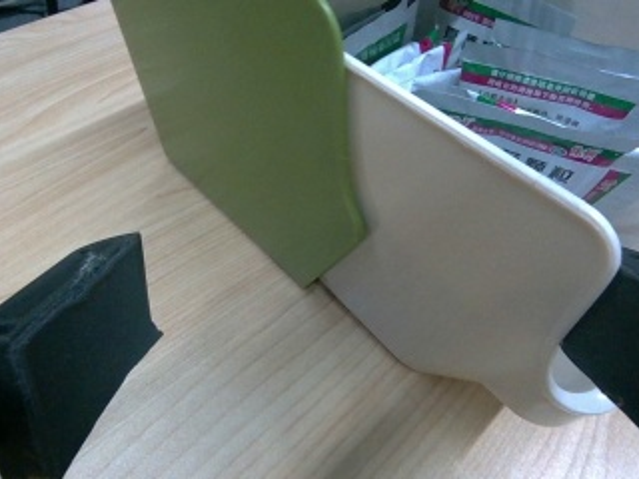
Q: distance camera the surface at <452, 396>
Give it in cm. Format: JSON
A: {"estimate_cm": 16.6}
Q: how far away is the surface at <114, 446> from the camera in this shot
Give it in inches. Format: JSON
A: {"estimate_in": 6.1}
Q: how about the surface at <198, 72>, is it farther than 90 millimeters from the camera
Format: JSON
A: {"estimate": true}
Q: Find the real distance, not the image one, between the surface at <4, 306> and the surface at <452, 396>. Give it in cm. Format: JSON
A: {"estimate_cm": 15.0}
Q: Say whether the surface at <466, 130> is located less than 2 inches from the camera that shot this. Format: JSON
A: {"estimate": false}
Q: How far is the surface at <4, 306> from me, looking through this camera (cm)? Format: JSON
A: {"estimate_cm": 6.3}
